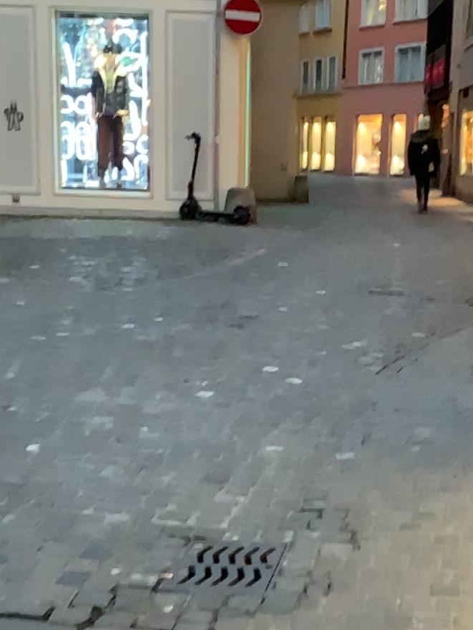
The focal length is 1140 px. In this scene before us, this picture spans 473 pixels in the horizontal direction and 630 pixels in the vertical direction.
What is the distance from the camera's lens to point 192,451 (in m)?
4.36

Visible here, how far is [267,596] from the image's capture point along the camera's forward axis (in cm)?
306

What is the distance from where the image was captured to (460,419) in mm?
4711

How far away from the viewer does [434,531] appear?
11.4 feet

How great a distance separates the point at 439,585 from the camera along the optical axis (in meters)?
3.07

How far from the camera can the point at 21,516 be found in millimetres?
3648
